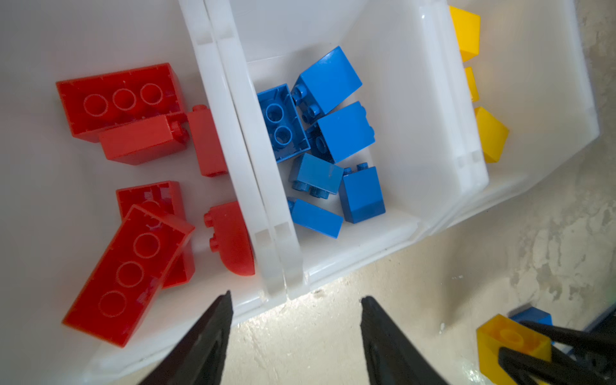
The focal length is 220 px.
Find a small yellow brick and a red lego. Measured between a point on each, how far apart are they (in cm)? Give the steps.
Small yellow brick: at (492, 130), depth ≈ 19.2 cm
Red lego: at (229, 241), depth ≈ 14.0 cm
Offset in the image plane ≈ 23.3 cm
Depth offset = 19.2 − 14.0 = 5.2 cm
Total distance = √(offset in the image plane² + depth offset²) = √(23.3² + 5.2²) = 23.9 cm
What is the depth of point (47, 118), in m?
0.135
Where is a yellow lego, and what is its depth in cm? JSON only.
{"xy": [501, 332], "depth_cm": 17.8}
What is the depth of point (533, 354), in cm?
15.7
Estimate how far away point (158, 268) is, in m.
0.120
